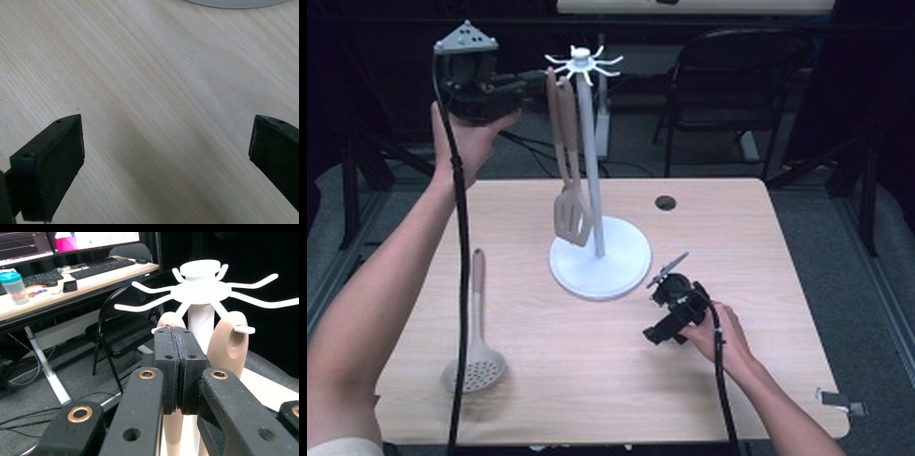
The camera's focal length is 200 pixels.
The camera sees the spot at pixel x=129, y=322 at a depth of 1.43 m.
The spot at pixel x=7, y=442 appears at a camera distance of 1.25 m.
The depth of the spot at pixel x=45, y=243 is 1.32 m.
